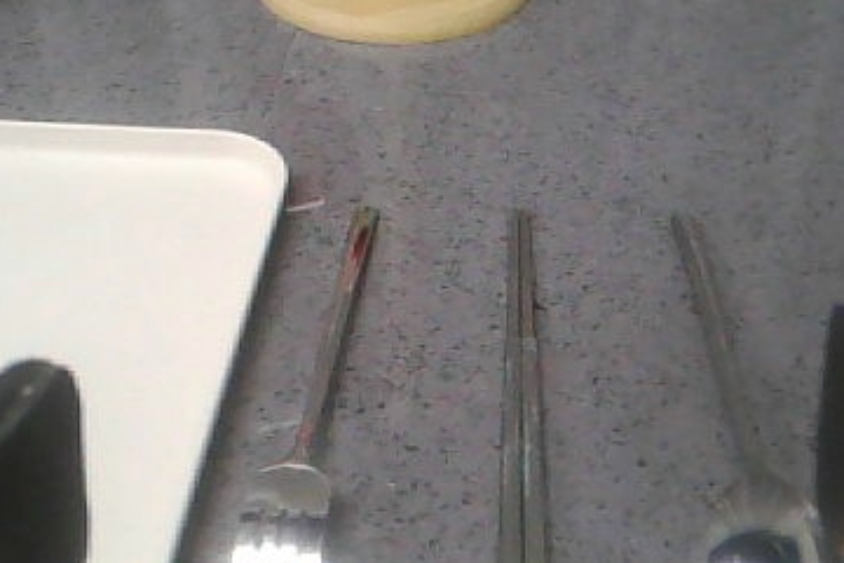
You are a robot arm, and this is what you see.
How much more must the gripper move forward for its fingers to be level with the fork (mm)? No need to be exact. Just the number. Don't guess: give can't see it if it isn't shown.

204

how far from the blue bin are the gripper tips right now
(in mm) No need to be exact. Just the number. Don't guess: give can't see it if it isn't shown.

can't see it

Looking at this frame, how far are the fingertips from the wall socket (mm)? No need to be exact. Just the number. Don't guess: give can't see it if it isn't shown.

can't see it

